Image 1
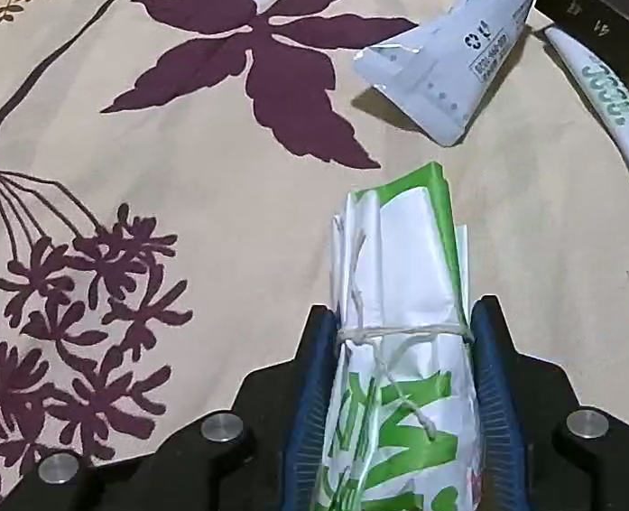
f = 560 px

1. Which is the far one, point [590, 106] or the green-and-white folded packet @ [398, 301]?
point [590, 106]
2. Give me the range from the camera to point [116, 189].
16.7 cm
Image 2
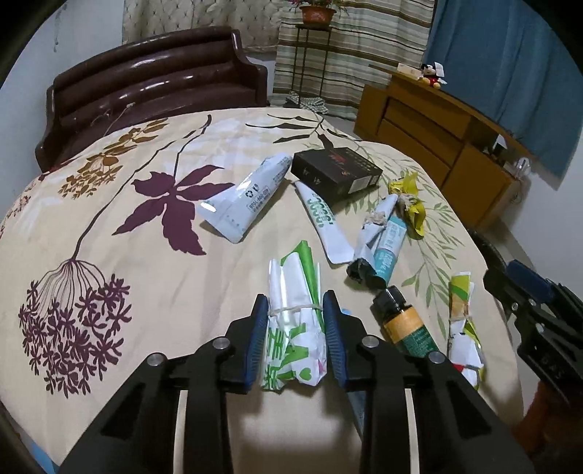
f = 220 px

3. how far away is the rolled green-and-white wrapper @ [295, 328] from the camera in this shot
10.4 cm
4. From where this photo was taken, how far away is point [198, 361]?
6.6 cm
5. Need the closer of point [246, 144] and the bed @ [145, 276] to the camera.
the bed @ [145, 276]
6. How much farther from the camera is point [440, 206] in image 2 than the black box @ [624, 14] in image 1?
5.1 cm
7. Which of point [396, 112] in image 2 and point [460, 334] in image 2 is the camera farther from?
point [396, 112] in image 2
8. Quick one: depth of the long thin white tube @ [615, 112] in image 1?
18.0 cm
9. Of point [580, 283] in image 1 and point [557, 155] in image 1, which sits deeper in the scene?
point [557, 155] in image 1
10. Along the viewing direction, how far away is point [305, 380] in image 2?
9.1 cm
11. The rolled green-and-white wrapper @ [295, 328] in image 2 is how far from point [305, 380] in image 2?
2.7 cm
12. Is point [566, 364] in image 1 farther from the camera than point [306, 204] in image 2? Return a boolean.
false
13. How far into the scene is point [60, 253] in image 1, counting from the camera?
15.3 cm
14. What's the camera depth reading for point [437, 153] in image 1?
17.6 cm
